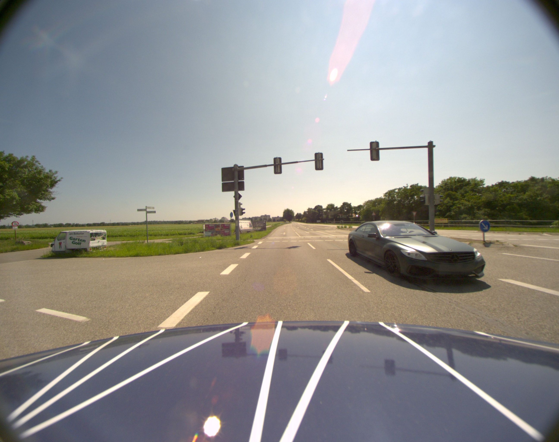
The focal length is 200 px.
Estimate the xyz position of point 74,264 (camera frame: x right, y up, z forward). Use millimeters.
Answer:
(-10006, -1986, 9510)

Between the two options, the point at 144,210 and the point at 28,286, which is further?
the point at 144,210

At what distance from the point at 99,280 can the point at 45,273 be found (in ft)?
11.6

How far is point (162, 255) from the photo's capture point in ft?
35.3

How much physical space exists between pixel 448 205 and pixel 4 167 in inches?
3377

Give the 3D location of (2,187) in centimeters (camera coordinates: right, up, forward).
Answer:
(-3189, 407, 2252)

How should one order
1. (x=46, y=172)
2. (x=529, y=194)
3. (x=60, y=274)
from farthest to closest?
(x=529, y=194) → (x=46, y=172) → (x=60, y=274)

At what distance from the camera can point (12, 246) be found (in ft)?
61.1

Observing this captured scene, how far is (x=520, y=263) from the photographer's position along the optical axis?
6.52 m

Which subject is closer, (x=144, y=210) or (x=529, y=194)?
(x=144, y=210)

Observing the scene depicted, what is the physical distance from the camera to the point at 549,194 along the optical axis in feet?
155

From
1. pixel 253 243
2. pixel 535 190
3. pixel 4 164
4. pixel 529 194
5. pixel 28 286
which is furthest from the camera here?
pixel 535 190

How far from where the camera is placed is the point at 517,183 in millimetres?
55368

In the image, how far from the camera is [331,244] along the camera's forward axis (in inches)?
516

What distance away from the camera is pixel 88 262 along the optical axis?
987cm

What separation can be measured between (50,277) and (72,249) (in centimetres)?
569

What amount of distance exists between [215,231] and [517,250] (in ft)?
80.2

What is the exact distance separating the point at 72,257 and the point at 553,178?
8614cm

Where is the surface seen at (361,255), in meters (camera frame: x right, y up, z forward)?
(2.94, -1.18, 7.17)

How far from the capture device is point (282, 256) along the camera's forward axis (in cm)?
943

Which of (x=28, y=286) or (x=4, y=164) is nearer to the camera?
(x=28, y=286)

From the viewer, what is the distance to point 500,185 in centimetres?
5652

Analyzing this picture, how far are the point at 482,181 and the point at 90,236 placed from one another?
9261 cm
